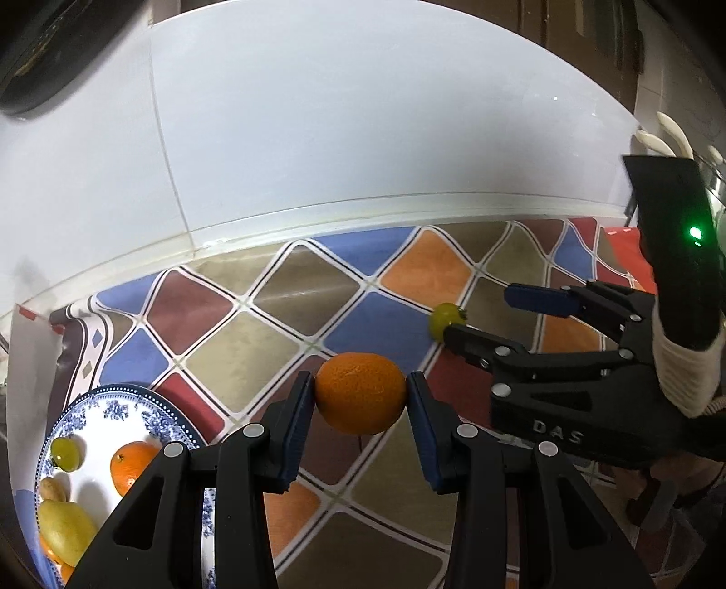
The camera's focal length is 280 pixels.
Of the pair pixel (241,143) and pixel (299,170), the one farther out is pixel (299,170).
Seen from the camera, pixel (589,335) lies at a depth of 19.4 centimeters.
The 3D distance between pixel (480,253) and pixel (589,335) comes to 13.5 centimeters.
